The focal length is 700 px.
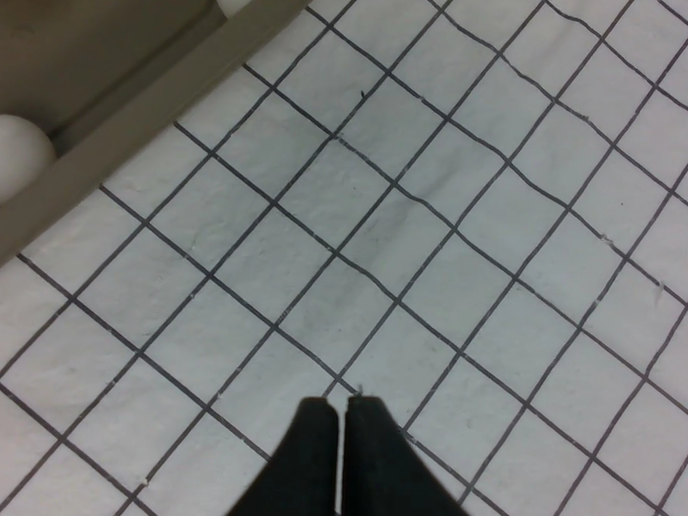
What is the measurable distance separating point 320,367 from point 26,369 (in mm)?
129

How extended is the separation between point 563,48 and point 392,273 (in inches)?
6.47

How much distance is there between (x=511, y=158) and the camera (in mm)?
368

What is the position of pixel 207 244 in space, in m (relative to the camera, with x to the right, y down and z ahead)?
(-0.065, -0.007, 0.331)

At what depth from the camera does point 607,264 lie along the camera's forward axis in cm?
36.1

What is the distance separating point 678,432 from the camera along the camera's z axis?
0.344m

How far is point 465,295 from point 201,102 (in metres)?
0.162

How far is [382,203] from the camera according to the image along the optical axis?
0.350 metres

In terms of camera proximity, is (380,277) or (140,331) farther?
(380,277)

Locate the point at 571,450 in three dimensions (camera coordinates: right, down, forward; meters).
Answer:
(0.108, 0.091, 0.333)

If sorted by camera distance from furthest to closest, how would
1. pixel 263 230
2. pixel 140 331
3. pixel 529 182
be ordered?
pixel 529 182
pixel 263 230
pixel 140 331

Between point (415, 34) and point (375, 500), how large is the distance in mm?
334

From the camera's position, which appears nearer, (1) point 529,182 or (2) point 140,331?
(2) point 140,331

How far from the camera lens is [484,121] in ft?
1.220

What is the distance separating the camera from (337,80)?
0.365 meters

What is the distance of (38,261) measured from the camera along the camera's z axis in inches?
12.43

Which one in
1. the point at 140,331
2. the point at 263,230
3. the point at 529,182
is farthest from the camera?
the point at 529,182

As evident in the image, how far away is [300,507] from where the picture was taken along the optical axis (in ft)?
0.265

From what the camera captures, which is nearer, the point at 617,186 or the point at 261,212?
the point at 261,212

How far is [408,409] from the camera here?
0.325 meters

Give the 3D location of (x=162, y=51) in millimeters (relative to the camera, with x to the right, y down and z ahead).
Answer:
(-91, -104, 352)

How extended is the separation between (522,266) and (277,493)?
11.33 inches

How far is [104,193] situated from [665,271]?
28.3cm
